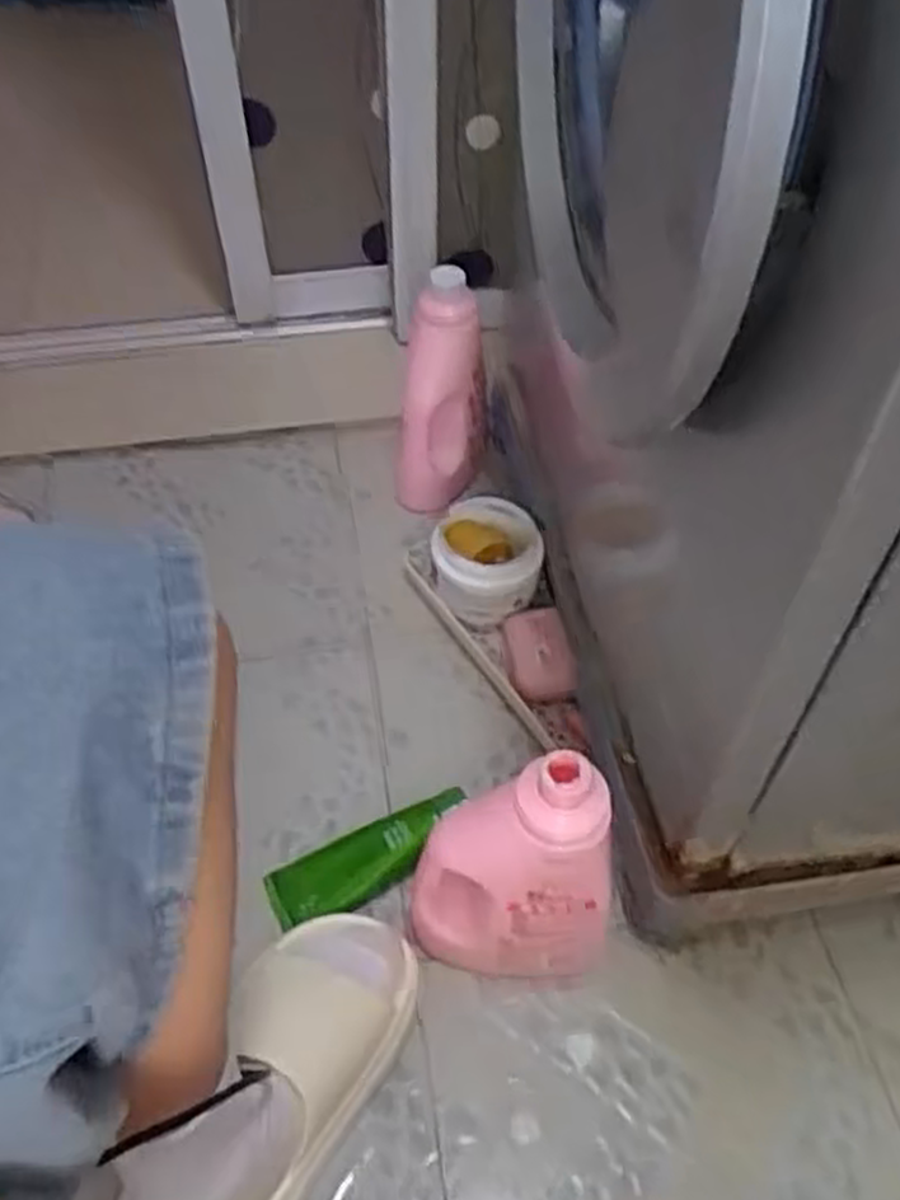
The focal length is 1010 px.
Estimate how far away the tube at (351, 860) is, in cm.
76.5
